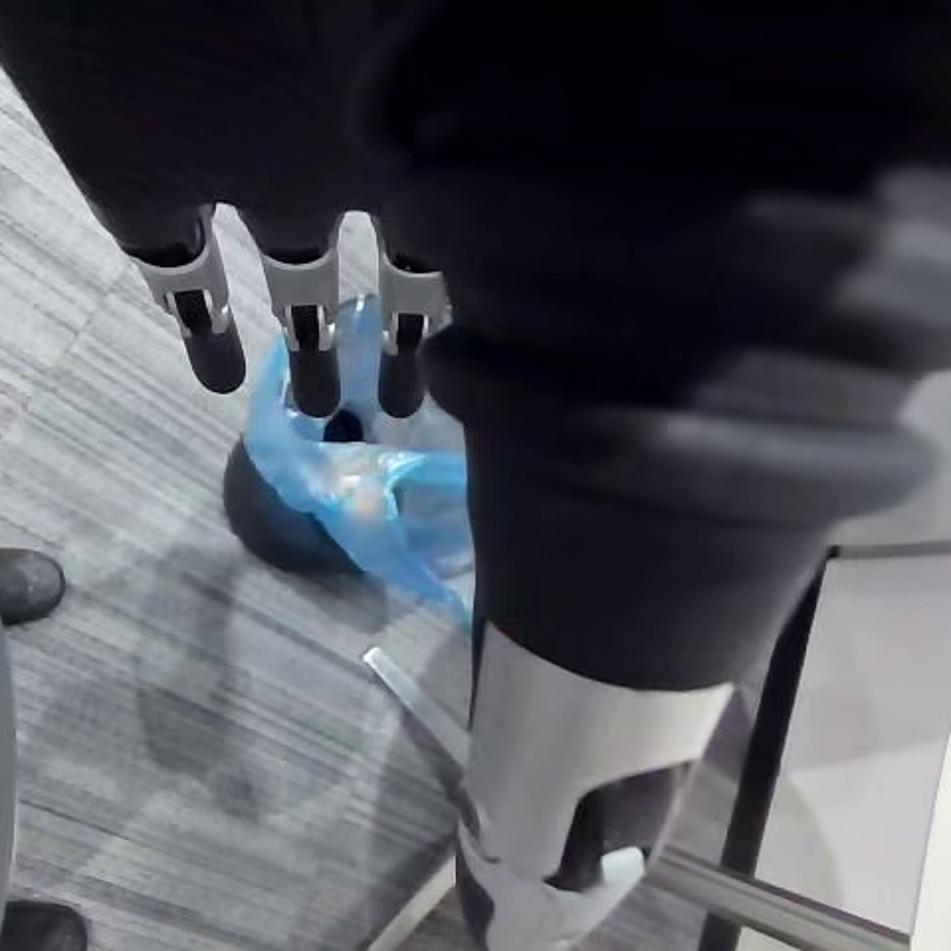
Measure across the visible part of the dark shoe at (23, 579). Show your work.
Real size ~ 6.3 cm
Edge pixels: (7, 550), (43, 616)
Size in pixels = sqrt((43 - 7)**2 + (616 - 550)**2) = 75 px
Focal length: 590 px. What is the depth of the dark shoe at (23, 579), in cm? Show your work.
Depth = focal length * real size / size in pixels = 590 * 6.3 / 75 = 49.6 cm
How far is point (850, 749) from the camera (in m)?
0.832
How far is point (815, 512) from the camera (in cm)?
5.8
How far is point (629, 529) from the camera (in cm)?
6.0
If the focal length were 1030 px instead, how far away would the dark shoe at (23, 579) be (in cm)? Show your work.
Depth = focal length * real size / size in pixels = 1030 * 6.3 / 75 = 86.5 cm
